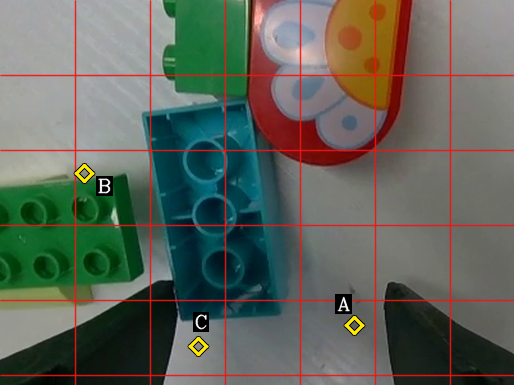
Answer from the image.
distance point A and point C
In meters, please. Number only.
0.056
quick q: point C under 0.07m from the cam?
no
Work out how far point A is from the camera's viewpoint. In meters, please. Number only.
0.164
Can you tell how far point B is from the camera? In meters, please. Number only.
0.173
